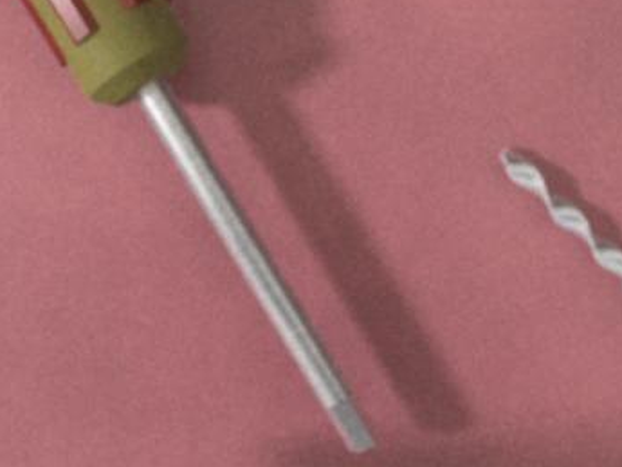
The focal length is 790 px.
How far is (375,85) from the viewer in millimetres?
144

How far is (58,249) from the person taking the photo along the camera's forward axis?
0.468ft

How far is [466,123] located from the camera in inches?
5.73

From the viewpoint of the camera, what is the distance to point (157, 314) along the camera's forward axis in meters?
0.145

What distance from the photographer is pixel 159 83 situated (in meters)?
0.128

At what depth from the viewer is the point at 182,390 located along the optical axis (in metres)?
0.147

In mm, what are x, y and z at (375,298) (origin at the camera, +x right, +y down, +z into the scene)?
(12, 12, 148)

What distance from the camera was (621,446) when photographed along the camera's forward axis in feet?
0.506

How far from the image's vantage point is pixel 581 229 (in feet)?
0.477
